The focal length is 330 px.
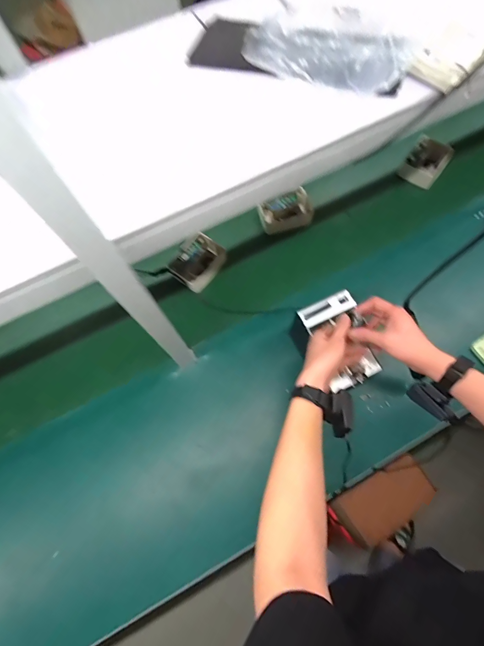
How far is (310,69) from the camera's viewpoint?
0.469 metres

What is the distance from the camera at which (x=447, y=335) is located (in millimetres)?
829

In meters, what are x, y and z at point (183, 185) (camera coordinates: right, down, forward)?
(-0.120, -0.277, 0.661)

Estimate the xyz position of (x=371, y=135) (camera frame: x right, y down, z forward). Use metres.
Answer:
(0.189, -0.274, 0.476)

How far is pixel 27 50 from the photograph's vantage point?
1.921 m

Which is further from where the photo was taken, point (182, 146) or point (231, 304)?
point (231, 304)

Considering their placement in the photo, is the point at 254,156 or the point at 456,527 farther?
the point at 456,527

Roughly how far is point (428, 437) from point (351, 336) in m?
0.329

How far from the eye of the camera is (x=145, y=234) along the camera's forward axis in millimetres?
426

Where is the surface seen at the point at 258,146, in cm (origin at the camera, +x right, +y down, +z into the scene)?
(3.0, -32.1, 59.3)

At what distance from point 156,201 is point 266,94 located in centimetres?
28.4

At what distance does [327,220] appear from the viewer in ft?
3.185

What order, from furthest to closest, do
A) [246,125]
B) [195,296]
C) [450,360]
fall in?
1. [195,296]
2. [246,125]
3. [450,360]

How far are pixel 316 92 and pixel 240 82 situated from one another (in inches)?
4.78

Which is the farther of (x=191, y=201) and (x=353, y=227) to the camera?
(x=353, y=227)

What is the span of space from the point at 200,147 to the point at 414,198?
2.328ft

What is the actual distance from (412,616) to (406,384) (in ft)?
1.675

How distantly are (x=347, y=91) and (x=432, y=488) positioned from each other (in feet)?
3.124

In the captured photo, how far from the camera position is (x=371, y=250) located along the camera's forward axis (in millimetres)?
976

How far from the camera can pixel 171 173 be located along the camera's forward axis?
0.647 metres

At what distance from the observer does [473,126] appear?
4.171 ft

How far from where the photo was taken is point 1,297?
0.394 meters

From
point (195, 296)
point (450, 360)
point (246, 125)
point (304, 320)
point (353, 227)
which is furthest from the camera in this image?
point (353, 227)
